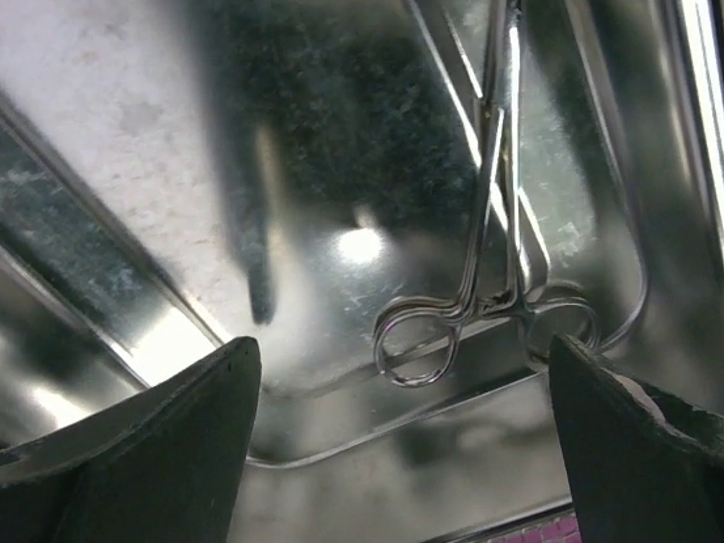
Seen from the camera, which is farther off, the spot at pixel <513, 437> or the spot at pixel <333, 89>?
the spot at pixel <513, 437>
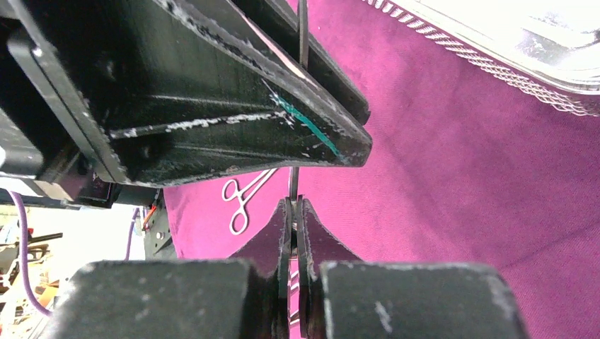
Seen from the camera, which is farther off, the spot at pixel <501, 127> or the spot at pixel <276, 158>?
the spot at pixel <501, 127>
